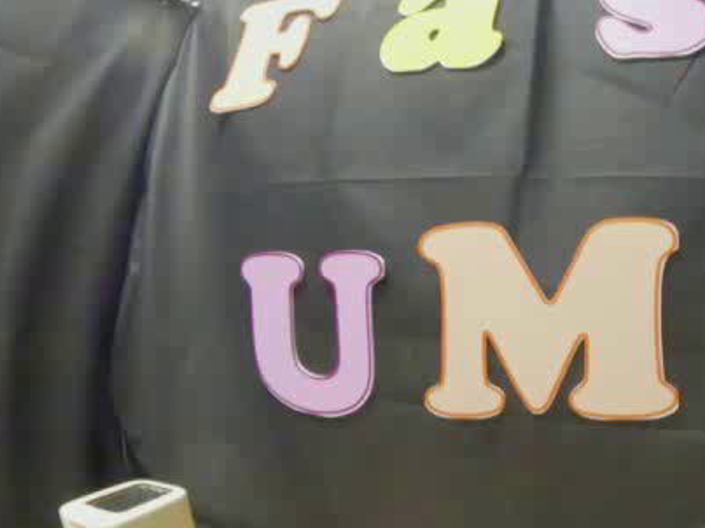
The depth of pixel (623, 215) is 71 centimeters.
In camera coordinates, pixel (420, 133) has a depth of 89 centimeters.
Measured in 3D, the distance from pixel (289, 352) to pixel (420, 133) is 46 centimeters.
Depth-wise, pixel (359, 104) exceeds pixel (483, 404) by 18 centimeters.
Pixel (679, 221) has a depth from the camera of 67 centimeters.
